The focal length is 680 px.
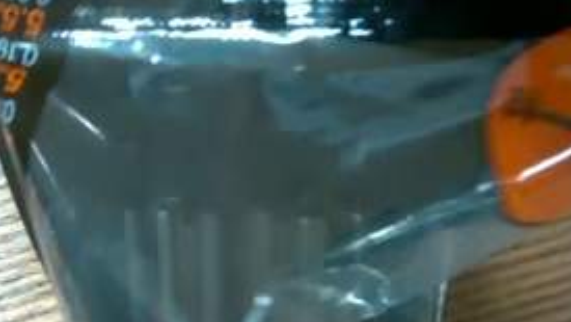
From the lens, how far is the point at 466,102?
0.069m

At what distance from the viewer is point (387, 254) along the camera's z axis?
0.070 meters

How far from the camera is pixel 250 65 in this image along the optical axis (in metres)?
0.070

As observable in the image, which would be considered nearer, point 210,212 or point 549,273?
point 210,212

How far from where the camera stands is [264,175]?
0.069 m

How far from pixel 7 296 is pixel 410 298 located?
0.180 ft

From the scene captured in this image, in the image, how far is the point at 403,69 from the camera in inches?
2.77

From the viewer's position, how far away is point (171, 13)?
7.1 centimetres

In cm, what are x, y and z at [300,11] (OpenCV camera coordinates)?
(0.1, -1.5, 7.1)

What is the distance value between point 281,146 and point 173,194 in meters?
0.012

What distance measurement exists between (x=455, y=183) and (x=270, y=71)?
0.87 inches

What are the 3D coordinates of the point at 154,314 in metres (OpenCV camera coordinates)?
(-0.014, 0.016, 0.069)

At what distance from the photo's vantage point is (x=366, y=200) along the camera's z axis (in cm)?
6.9

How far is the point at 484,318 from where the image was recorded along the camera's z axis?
0.320 ft

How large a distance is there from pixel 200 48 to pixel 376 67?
0.018 metres

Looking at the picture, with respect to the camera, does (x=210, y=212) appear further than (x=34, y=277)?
No

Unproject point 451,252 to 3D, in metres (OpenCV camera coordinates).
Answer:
(0.018, 0.010, 0.072)

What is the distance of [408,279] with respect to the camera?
0.234 feet

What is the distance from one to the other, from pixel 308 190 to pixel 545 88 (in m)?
0.025

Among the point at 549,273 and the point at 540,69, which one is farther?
the point at 549,273

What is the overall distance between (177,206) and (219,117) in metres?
0.010
